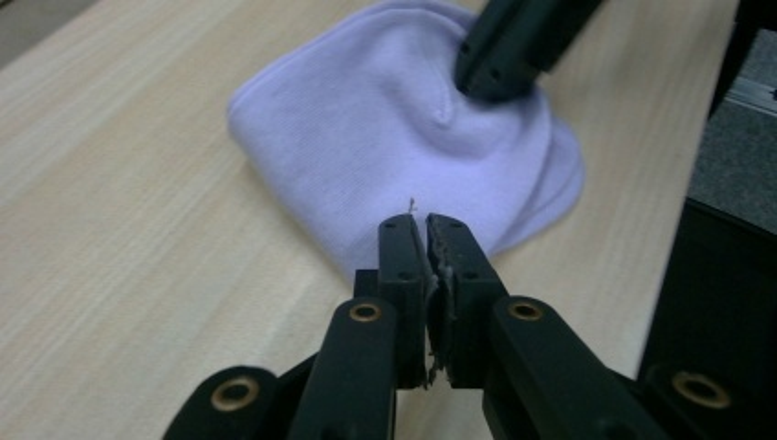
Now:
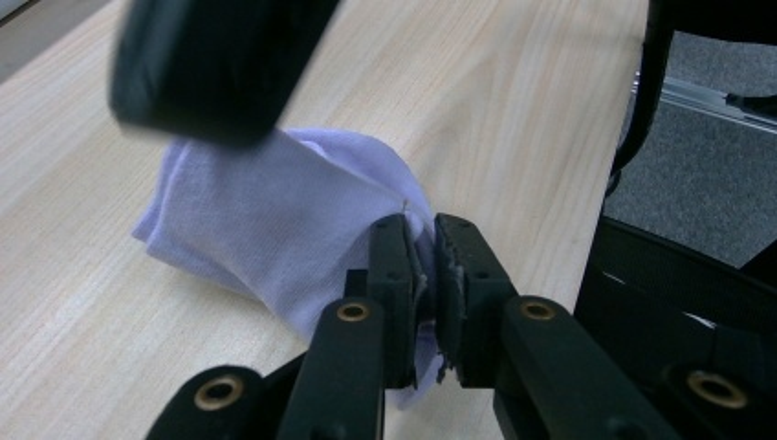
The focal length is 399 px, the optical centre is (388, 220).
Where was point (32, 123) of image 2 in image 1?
[145, 27]
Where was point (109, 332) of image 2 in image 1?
[231, 209]
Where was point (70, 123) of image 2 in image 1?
[181, 28]
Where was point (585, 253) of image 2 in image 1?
[684, 173]
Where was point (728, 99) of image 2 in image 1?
[774, 94]
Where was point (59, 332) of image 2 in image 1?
[185, 206]
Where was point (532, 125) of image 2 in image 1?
[627, 57]
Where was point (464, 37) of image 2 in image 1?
out of view
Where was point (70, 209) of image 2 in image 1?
[186, 103]
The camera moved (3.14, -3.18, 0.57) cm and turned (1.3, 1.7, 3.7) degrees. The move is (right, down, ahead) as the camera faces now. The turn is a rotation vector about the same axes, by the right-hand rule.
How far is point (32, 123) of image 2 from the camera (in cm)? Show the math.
Same point in image 1: (145, 27)
Lens distortion: small
With the camera's turn undone = (145, 27) rotated by (-1.3, -1.7, -3.7) degrees = (119, 51)
Parallax in x = 119 - 32 = 87 px
Pixels from centre = 119 - 388 = -269 px
Depth = (focal length · move right - pixels from centre · move ahead) / parallax = (399 · 3.14 - (-269) · 0.57) / 87 = (1252.86 - (-153.33)) / 87 = 1406.19 / 87 = 16.2 cm
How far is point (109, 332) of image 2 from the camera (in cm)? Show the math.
Same point in image 1: (231, 209)
Lens distortion: small
With the camera's turn undone = (231, 209) rotated by (-1.3, -1.7, -3.7) degrees = (217, 229)
Parallax in x = 217 - 109 = 108 px
Pixels from centre = 217 - 388 = -171 px
Depth = (focal length · move right - pixels from centre · move ahead) / parallax = (399 · 3.14 - (-171) · 0.57) / 108 = (1252.86 - (-97.47)) / 108 = 1350.33 / 108 = 12.5 cm
